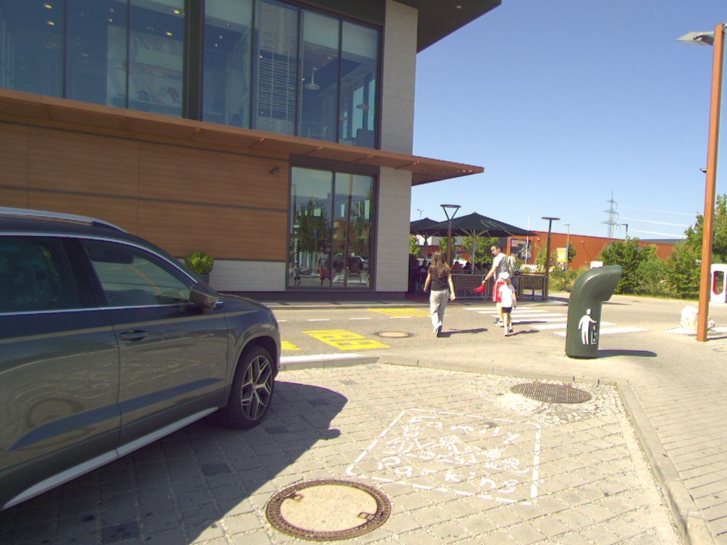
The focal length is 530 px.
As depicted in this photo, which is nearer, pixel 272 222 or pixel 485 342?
pixel 485 342

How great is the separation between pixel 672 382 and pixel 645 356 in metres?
1.76

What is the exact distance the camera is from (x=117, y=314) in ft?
10.7

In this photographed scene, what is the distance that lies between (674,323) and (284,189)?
10.3 m

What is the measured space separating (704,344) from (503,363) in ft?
15.8

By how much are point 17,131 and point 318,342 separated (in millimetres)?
8396

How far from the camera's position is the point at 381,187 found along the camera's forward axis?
1594 centimetres

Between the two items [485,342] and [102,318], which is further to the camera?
[485,342]

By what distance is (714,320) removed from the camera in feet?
39.7

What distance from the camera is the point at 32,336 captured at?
8.73 ft

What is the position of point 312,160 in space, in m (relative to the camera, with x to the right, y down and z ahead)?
(-1.40, -3.01, 15.03)

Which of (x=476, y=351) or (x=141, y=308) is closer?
(x=141, y=308)

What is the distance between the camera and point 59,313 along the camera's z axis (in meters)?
2.89

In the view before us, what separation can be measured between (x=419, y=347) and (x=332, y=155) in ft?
28.2

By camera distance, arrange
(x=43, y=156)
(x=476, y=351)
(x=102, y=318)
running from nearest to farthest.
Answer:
1. (x=102, y=318)
2. (x=476, y=351)
3. (x=43, y=156)

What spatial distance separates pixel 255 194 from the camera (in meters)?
14.3

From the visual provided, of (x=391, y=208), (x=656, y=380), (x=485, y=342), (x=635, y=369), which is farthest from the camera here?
(x=391, y=208)

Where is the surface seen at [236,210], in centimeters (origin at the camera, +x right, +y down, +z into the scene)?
(-327, -155, 1414)

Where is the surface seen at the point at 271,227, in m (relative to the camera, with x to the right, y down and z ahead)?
(-2.42, -1.17, 14.52)

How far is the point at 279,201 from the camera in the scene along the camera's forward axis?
14.6 m

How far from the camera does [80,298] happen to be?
302 cm

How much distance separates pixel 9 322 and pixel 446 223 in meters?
15.2

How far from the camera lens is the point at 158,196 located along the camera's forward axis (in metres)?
13.3
